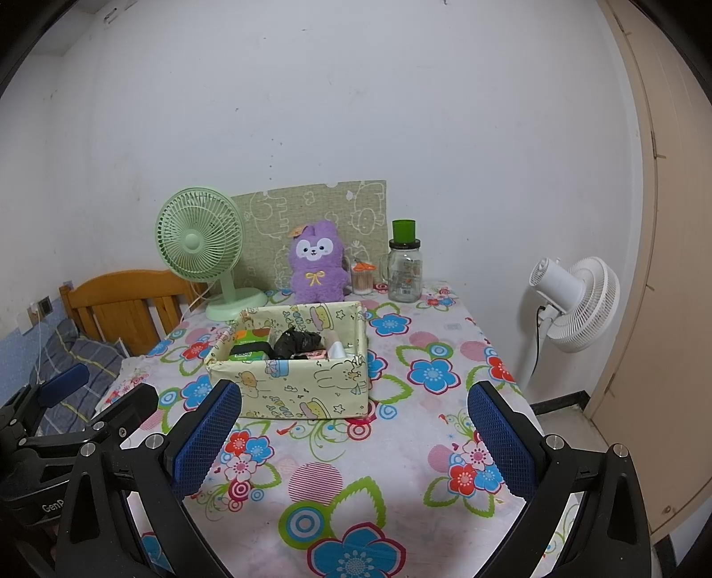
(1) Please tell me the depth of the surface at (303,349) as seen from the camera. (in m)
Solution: 0.394 m.
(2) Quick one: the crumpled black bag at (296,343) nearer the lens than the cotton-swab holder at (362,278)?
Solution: yes
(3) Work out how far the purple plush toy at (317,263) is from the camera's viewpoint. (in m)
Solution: I'd estimate 0.635 m.
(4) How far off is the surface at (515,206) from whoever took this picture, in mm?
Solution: It's about 666 mm away.
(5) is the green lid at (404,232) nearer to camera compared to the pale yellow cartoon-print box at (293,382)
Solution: no
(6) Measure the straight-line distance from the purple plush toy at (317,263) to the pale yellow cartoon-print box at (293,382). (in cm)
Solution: Somewhere around 38.4 cm.
